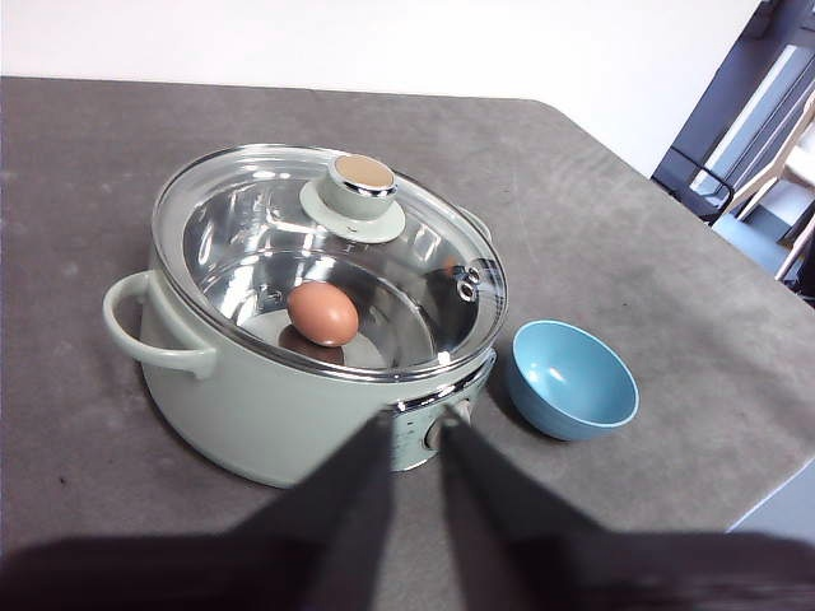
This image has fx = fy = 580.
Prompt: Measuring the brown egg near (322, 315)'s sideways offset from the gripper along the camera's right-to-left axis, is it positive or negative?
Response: Positive

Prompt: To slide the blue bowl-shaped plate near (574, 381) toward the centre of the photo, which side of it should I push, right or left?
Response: Right

